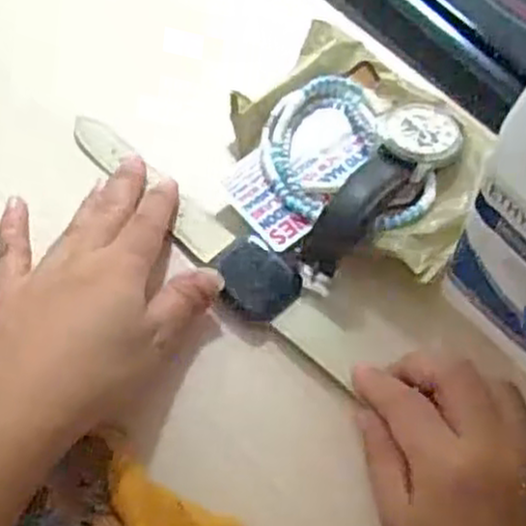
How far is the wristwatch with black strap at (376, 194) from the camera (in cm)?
38.6
